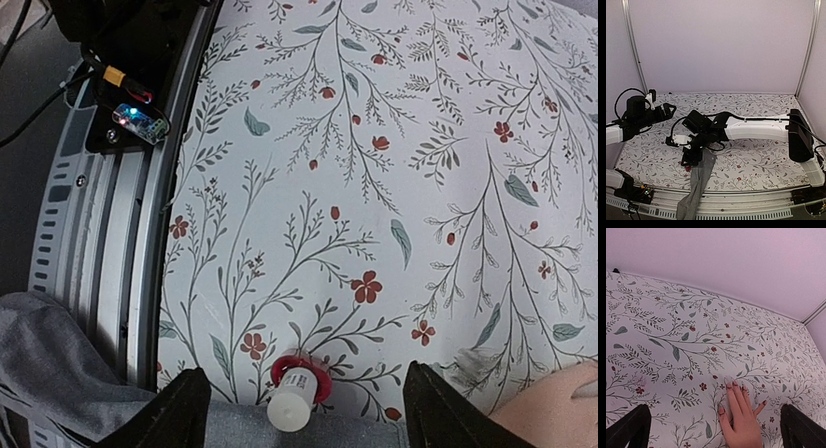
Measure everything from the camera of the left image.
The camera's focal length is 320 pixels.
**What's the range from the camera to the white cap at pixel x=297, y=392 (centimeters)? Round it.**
10cm.

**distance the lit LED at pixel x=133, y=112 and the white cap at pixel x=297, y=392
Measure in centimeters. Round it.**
21cm.

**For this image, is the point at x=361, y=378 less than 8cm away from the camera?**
No.

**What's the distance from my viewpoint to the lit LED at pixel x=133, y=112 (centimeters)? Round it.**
20cm.

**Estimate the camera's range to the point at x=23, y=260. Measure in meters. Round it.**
0.21m.

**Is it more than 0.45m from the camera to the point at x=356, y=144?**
No.

